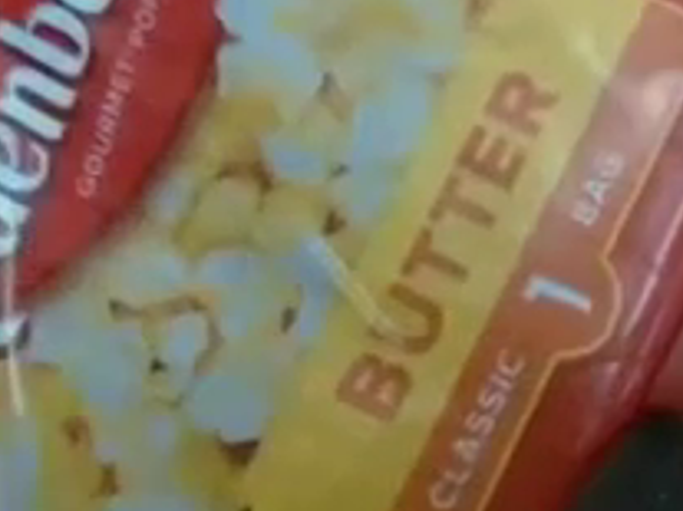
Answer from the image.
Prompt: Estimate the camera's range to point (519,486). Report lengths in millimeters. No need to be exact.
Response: 91 mm

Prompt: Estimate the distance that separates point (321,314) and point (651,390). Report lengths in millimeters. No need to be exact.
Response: 30 mm

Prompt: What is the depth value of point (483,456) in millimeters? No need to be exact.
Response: 91 mm

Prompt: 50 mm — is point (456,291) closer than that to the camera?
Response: No

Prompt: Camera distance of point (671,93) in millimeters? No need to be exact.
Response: 94 mm

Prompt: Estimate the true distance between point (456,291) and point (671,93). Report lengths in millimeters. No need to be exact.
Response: 27 mm

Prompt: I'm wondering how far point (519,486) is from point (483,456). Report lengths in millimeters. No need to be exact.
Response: 4 mm

